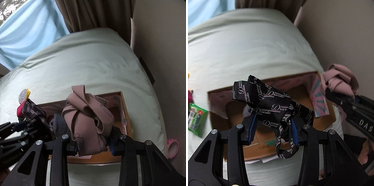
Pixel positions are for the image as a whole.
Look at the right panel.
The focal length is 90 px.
How far from the camera would you say the pink cloth seen at (339,82) is?
roughly 10.2 cm
How far from the camera would you say the pale green bed sheet seen at (245,50) is?
roughly 30.4 cm
How far from the camera would you say the open cardboard box seen at (259,149) is?
roughly 17.6 cm
How far from the camera would you say pixel (325,32) is?
roughly 41.7 cm
How far from the camera would you say pixel (270,56) is?
roughly 32.4 cm
How far from the camera would you say pixel (200,115) is?
roughly 18.4 cm
Please report the distance between the lens and pixel (264,29).
roughly 36.1 cm
Along the viewing direction, how far away is pixel (272,112)?
roughly 8.9 cm
